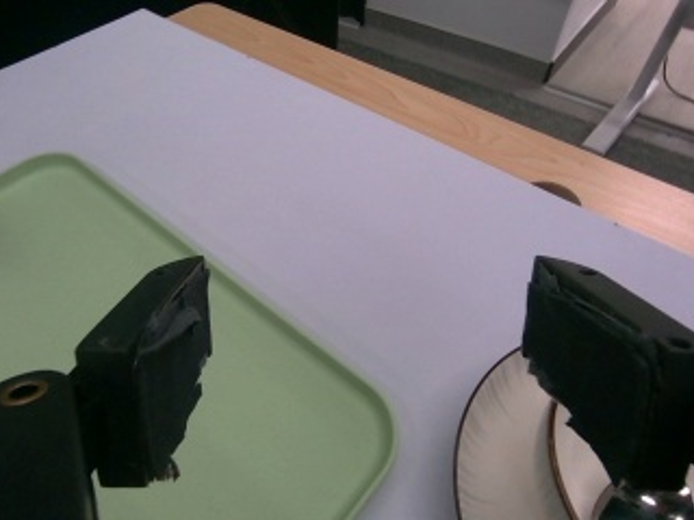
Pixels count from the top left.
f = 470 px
What distance separates the plate seen at 506,432 from the camera?
=> Depth: 24.5 centimetres.
depth from camera for the point at 484,256
=> 34.1 centimetres.
From the camera, how far is the point at 27,83?
=> Roughly 47.7 centimetres from the viewpoint.
Tell me how much more distant the point at 671,113 is than the point at 569,306.
=> Roughly 144.4 centimetres farther from the camera.
Can you tell if the point at 441,245 is closer to the camera than the point at 111,449? Return a boolean.
=> False
Let me know the depth of the point at 157,443.
=> 7.0 centimetres.
